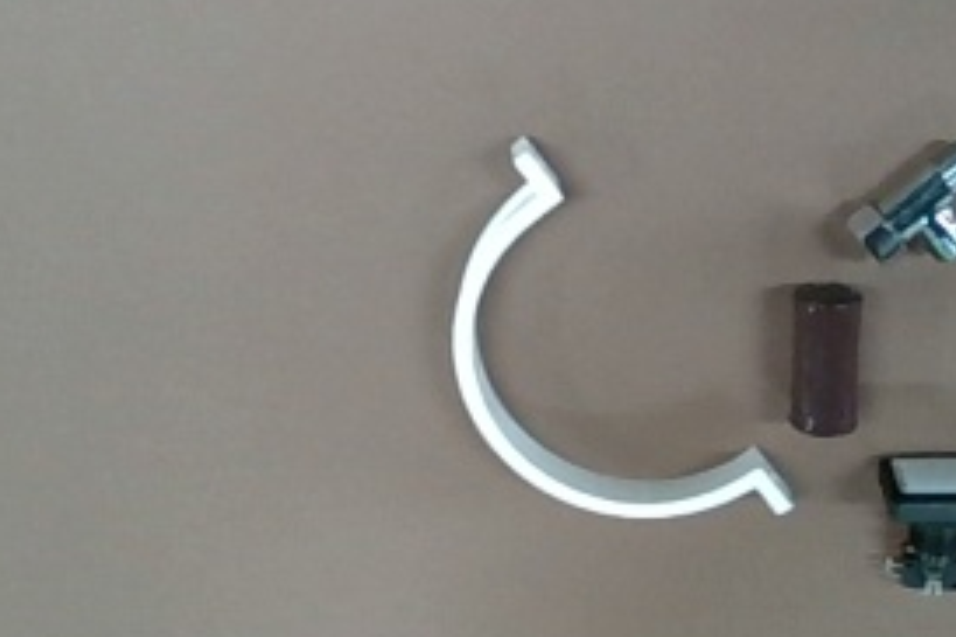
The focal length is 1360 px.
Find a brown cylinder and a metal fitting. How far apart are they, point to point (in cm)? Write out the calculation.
Brown cylinder: pixel (828, 309), depth ≈ 56.8 cm
Metal fitting: pixel (912, 215), depth ≈ 56.1 cm
Difference across the image ≈ 5.2 cm
Depth difference = 56.8 - 56.1 = 0.7 cm
Total distance = √(difference across the image² + depth difference²) = √(5.2² + 0.7²) = 5.2 cm
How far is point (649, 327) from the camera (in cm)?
59.8
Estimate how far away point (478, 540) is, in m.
0.629
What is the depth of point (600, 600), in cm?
63.6
